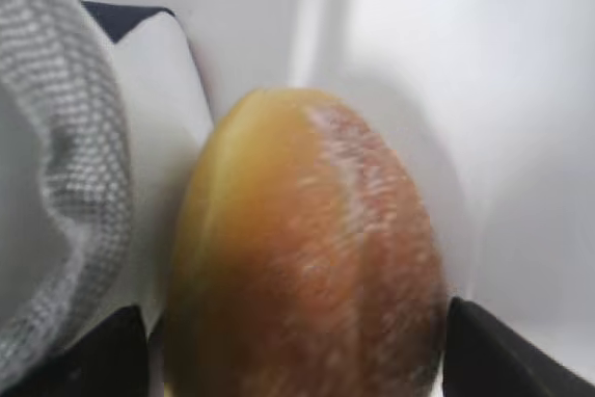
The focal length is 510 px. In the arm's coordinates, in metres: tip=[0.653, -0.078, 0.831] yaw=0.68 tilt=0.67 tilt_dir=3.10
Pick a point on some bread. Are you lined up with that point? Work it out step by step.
Bread: pixel (307, 312)
Going straight down, the gripper lands at: (294, 337)
Gap right in the image ≈ 0.015 m
Gap up in the image ≈ 0.010 m
Image right, in the arm's axes = (cos(yaw), sin(yaw)) = (cos(0.68), sin(0.68)) = (0.778, 0.629)
Image up, in the arm's axes = (-sin(yaw), cos(yaw)) = (-0.629, 0.778)
Move = gap right × image right + gap up × image up = 0.015 × (0.778, 0.629) + 0.010 × (-0.629, 0.778) = (0.005, 0.017) m
New position = tip + move = (0.653, -0.078) + (0.005, 0.017) = (0.658, -0.061) m
Distance to move = √(0.005² + 0.017²) = 0.018 m
Lined up (within 0.02 m)? 0.018 < 0.02, so yes
